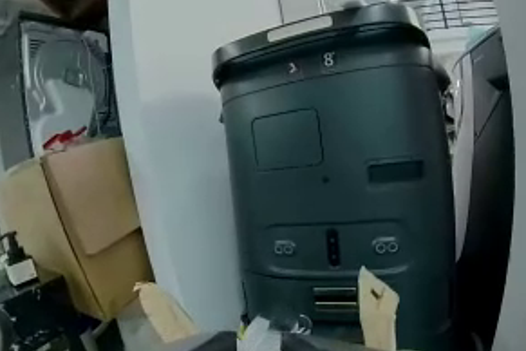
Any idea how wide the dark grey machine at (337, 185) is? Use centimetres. It measures about 51.3 centimetres.
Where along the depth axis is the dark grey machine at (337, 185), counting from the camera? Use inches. Estimated at 22.1 inches.
